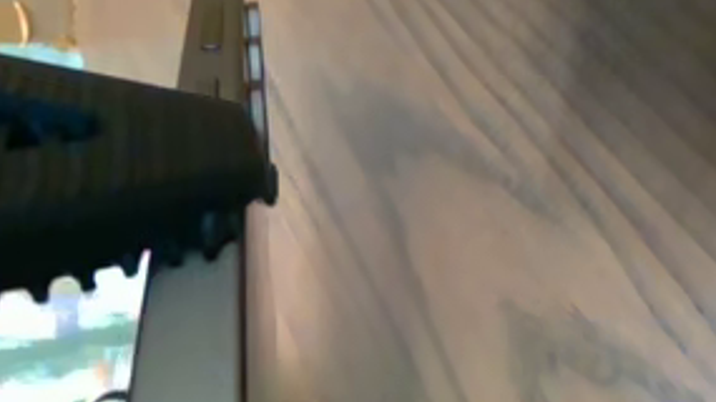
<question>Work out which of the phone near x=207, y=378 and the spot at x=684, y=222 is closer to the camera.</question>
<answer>The phone near x=207, y=378</answer>
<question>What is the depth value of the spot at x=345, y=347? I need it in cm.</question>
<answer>30.2 centimetres</answer>
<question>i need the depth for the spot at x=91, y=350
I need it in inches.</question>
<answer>42.5 inches</answer>
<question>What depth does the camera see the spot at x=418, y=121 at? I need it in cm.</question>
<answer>24.7 centimetres</answer>
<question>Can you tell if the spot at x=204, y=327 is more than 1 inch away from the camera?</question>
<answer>Yep</answer>
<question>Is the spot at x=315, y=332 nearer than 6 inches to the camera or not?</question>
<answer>Nope</answer>
